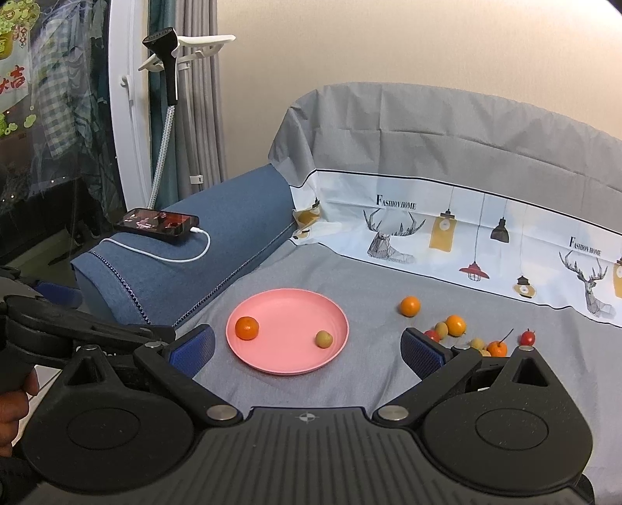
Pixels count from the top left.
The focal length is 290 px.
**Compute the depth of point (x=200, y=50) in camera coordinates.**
67.7 cm.

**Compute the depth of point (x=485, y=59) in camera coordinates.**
59.6 cm.

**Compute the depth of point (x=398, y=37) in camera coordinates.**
68.8 cm.

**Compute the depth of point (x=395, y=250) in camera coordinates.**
72.4 cm.

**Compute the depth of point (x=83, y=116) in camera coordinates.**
107.7 cm.

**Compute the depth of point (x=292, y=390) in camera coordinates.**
38.4 cm.

